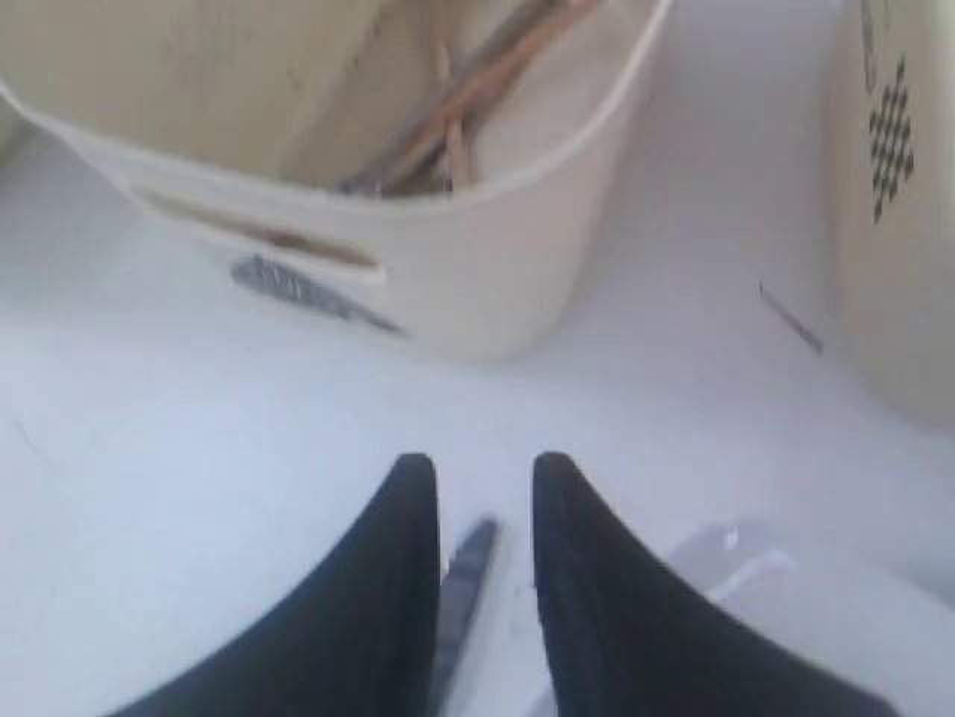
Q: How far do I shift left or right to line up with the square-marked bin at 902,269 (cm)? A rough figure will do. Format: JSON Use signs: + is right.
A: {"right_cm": 13}
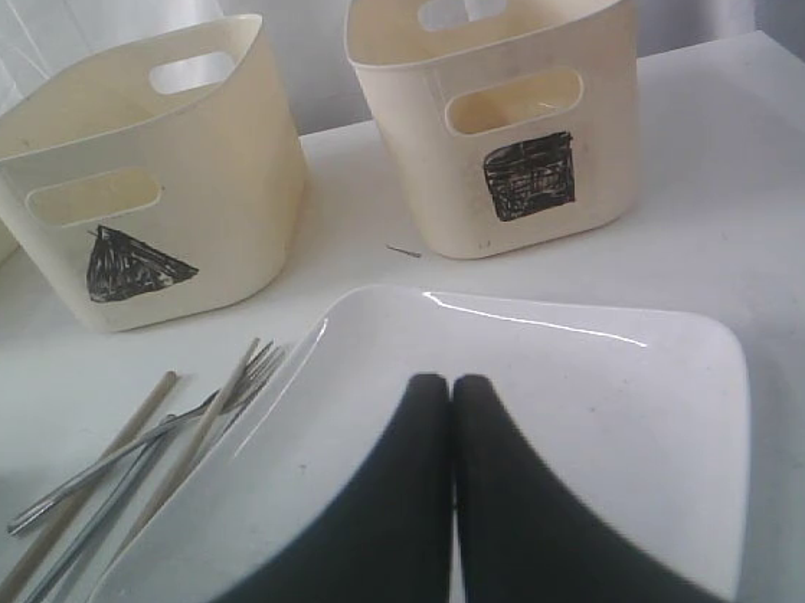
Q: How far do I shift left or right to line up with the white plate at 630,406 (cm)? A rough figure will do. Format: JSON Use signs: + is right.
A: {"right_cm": 8}
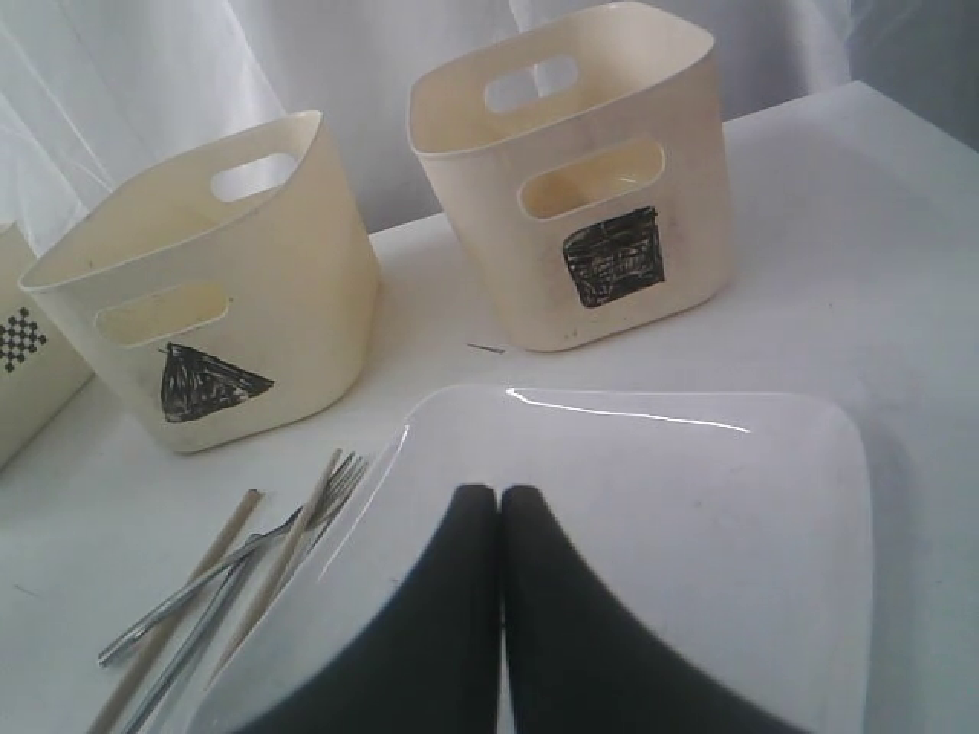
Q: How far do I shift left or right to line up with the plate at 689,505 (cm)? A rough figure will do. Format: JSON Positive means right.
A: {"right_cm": 9}
